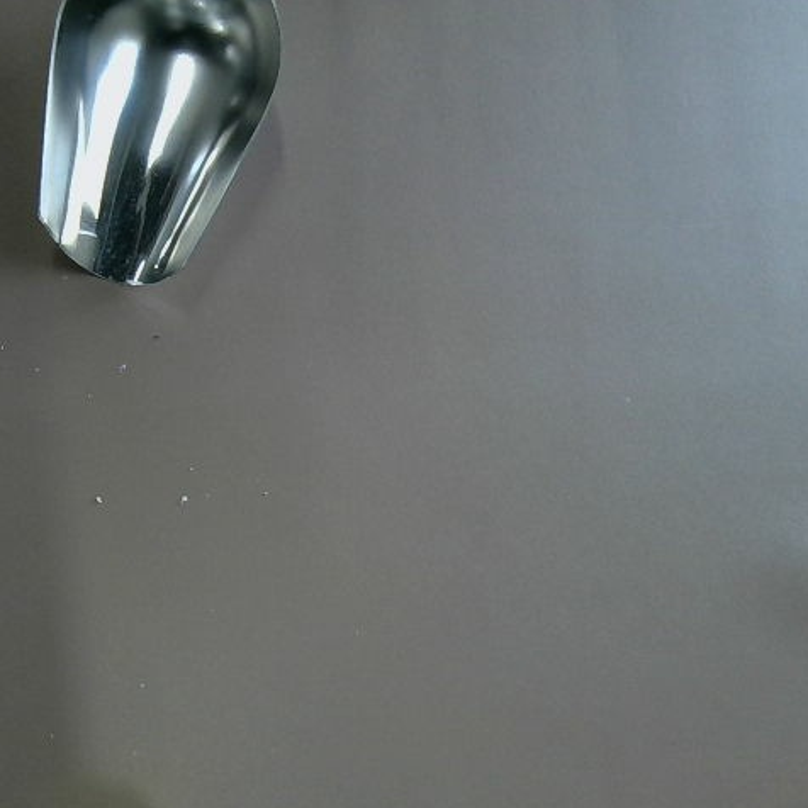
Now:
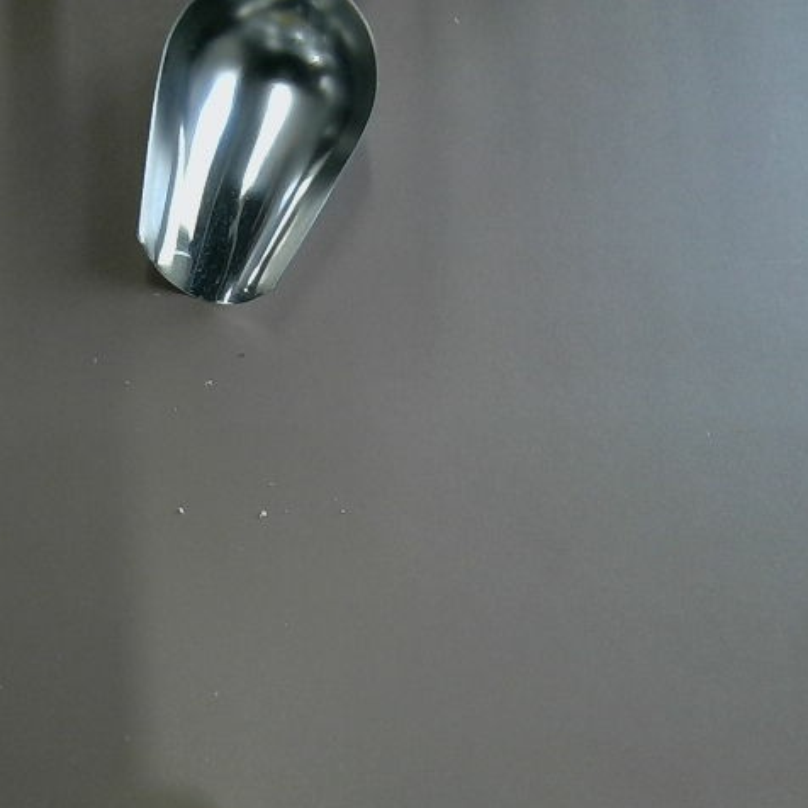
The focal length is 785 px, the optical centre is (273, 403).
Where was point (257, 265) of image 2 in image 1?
[166, 242]
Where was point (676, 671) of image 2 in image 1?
[603, 637]
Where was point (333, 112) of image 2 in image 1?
[239, 82]
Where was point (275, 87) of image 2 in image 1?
[179, 57]
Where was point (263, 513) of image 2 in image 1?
[184, 499]
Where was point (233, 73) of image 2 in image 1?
[133, 43]
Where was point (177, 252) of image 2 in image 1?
[81, 231]
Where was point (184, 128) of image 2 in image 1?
[83, 101]
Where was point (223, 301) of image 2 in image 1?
[133, 281]
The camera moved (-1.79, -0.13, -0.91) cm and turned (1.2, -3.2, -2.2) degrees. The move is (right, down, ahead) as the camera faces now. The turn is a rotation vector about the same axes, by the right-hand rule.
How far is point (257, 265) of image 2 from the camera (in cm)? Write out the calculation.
Same point in image 1: (166, 242)
Lens distortion: small
Corrected for the turn = (166, 242) rotated by (-1.2, 3.2, 2.2) degrees = (217, 257)
Parallax in x = 217 - 257 = -40 px
Pixels from centre = 217 - 273 = -56 px
Depth = (focal length * move right - pixels from centre * move ahead) / parallax = (785 * (-1.79) - (-56) * (-0.91)) / (-40) = (-1405.15 - 50.96) / (-40) = -1456.11 / (-40) = 36.4 cm
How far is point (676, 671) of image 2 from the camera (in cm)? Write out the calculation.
Same point in image 1: (603, 637)
Lens distortion: small
Corrected for the turn = (603, 637) rotated by (-1.2, 3.2, 2.2) degrees = (648, 675)
Parallax in x = 648 - 676 = -28 px
Pixels from centre = 648 - 273 = 375 px
Depth = (focal length * move right - pixels from centre * move ahead) / parallax = (785 * (-1.79) - 375 * (-0.91)) / (-28) = (-1405.15 - (-341.25)) / (-28) = -1063.9 / (-28) = 38.0 cm
